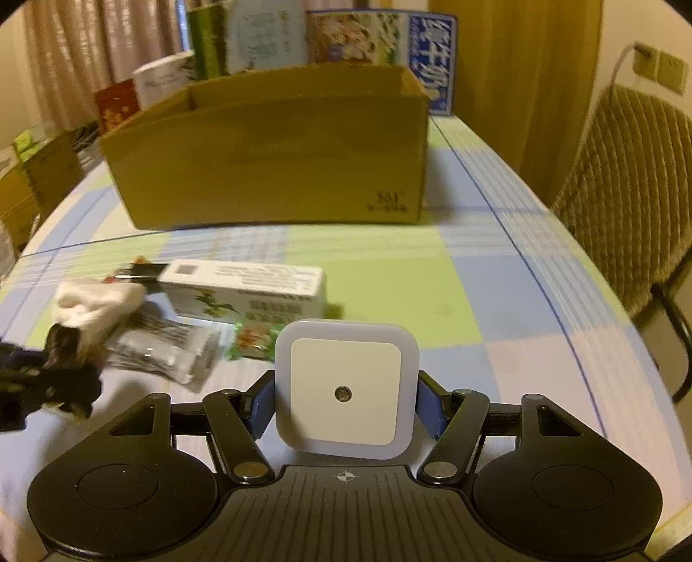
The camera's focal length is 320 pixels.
1. If a lidar swept both from the same distance, which of the cardboard box at pixel (315, 143) or the white square night-light would it hit with more beams?
the cardboard box
2. Which would take less wrapping paper to cover completely, the cardboard box at pixel (315, 143) or the white square night-light?
the white square night-light
